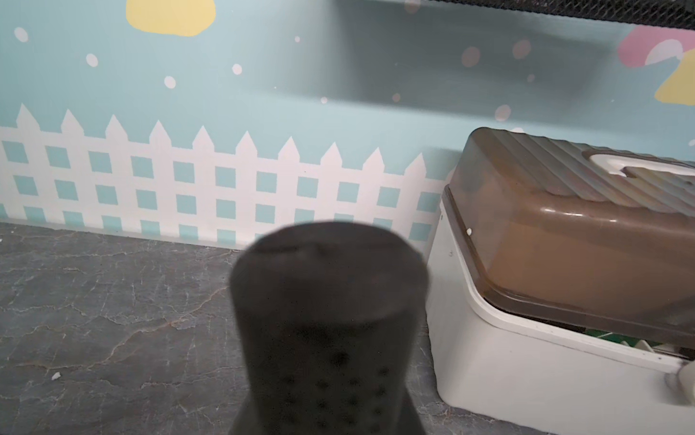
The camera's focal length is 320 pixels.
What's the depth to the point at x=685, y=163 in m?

0.345 meters.

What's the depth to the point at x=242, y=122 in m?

0.414 meters.

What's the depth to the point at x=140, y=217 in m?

0.473 meters.

